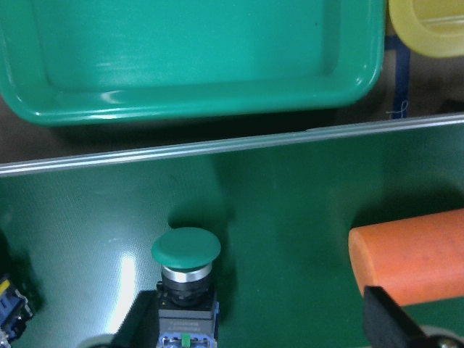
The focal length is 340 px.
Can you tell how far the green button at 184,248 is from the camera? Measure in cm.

18.4 cm

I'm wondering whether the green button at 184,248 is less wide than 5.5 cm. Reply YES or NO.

YES

